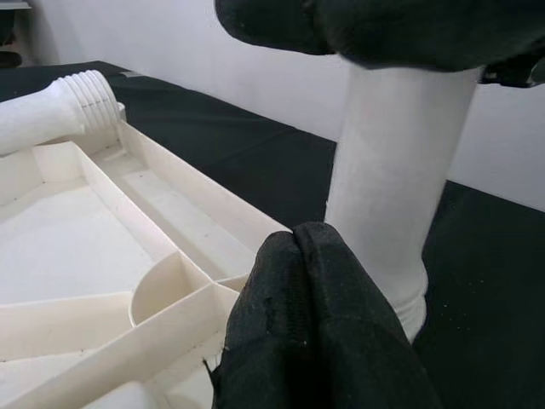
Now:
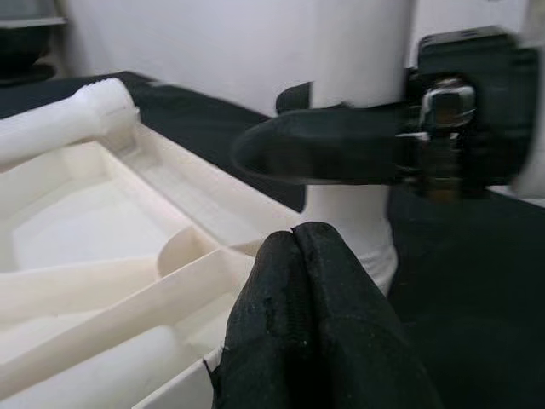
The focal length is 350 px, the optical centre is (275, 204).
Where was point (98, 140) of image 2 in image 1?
[74, 139]
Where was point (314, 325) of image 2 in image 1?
on the gripper
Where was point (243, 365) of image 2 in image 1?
on the gripper
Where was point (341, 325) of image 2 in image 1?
on the gripper
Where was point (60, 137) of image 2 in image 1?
[31, 136]
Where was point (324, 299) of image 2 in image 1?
on the gripper
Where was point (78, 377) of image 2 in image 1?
out of view
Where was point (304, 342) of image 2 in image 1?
on the gripper
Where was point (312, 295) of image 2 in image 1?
on the gripper
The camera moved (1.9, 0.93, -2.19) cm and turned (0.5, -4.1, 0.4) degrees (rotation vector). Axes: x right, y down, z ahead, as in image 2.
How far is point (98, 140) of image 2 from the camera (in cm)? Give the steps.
In image 1: (74, 139)
Lens distortion: small
Without the rotation = (74, 139) rotated by (-0.5, 4.1, -0.4) degrees = (106, 146)
Disparity in x = 106 − 98 = 8 px, too small to triangulate
Depth by eye ≈ 34.1 cm
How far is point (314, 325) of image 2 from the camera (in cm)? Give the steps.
In image 1: it moves with the camera, so can't triangulate
Depth by eye ≈ 6.2 cm
